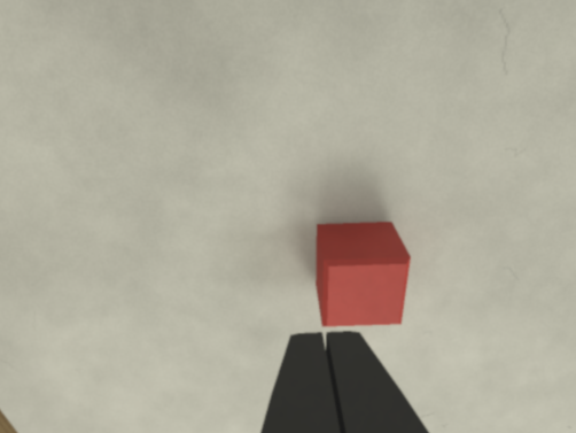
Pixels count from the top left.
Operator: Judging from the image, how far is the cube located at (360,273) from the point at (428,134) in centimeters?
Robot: Roughly 4.9 centimeters.
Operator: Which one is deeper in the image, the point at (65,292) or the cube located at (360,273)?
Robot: That would be the point at (65,292).
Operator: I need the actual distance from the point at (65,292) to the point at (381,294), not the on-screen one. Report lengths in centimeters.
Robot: Somewhere around 11.7 centimeters.
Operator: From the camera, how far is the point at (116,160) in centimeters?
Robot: It's about 13.7 centimeters away.
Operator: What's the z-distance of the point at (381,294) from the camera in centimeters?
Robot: Somewhere near 13.2 centimeters.
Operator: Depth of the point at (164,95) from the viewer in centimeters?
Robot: Approximately 12.8 centimeters.
